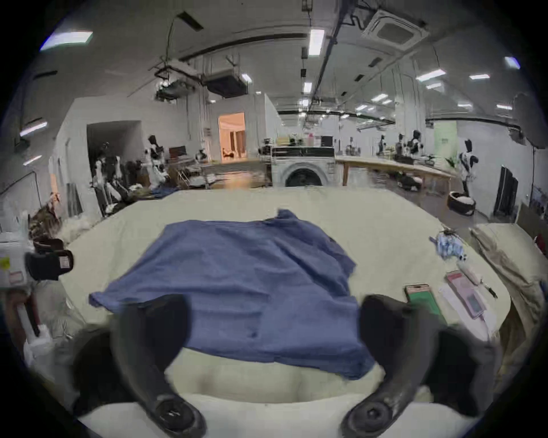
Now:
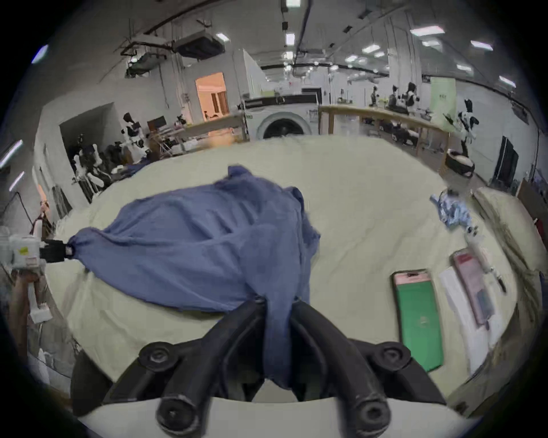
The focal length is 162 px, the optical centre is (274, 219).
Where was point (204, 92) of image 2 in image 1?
[224, 129]
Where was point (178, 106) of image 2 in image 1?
[199, 139]
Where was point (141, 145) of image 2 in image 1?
[161, 170]
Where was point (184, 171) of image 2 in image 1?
[222, 205]
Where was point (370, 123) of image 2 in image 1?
[377, 171]
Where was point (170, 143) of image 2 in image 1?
[189, 173]
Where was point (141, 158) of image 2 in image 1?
[159, 182]
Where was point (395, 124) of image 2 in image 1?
[401, 173]
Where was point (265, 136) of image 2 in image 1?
[286, 183]
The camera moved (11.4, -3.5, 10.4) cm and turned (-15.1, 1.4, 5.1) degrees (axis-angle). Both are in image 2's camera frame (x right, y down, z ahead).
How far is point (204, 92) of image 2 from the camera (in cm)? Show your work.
Same point in image 1: (224, 129)
Lens distortion: too large to triangulate
Estimated depth ≈ 454.8 cm
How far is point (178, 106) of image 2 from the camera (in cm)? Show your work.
Same point in image 1: (199, 139)
Lens distortion: too large to triangulate
Estimated depth ≈ 414.1 cm
